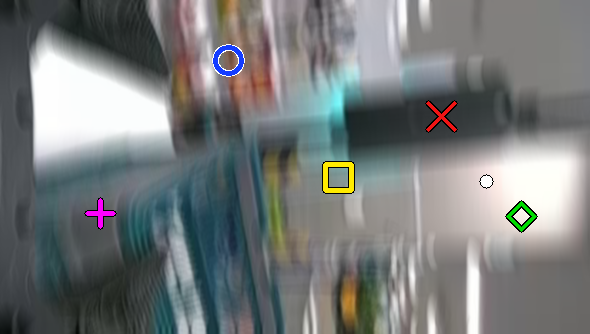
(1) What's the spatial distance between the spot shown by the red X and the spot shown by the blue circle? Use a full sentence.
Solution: A string stretched from the spot shown by the red X to the spot shown by the blue circle would measure 3.2 ft.
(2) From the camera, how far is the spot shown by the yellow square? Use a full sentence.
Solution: The photo places the spot shown by the yellow square at a depth of 7.2 ft.
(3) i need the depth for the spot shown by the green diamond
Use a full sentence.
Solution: The camera sees the spot shown by the green diamond at a depth of 6.8 ft.
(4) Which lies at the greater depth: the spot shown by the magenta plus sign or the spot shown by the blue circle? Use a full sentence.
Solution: Of the spot shown by the magenta plus sign and the spot shown by the blue circle, the one farther from the camera is the spot shown by the blue circle.
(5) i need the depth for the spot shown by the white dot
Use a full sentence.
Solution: Seen from the camera, the spot shown by the white dot lies at a depth of 6.8 ft.
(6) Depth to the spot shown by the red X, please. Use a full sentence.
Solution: The distance between the lens and the spot shown by the red X is 4.4 ft.
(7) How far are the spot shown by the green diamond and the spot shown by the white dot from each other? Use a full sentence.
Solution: The Euclidean distance from the spot shown by the green diamond to the spot shown by the white dot measures 1.1 ft.
